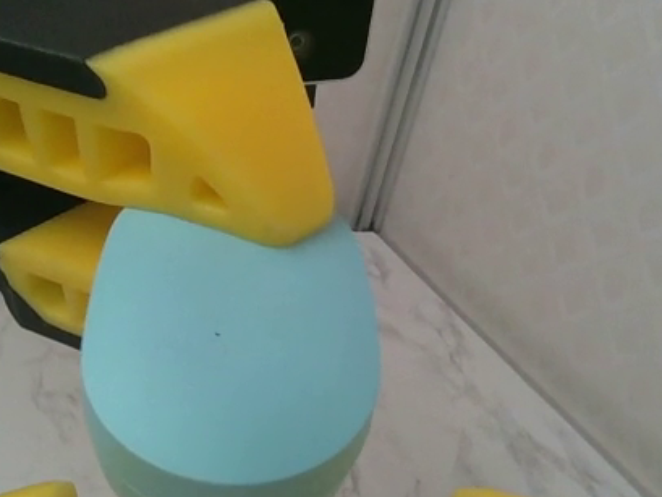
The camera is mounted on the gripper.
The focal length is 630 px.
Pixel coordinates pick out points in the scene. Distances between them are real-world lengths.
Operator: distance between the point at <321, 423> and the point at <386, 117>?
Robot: 0.796 meters
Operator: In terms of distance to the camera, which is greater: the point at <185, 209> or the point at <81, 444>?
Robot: The point at <81, 444>
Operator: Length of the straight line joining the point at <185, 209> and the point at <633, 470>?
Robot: 0.601 meters
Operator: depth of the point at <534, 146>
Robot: 0.671 meters
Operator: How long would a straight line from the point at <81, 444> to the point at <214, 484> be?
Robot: 0.407 meters
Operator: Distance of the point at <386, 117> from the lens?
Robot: 0.854 meters
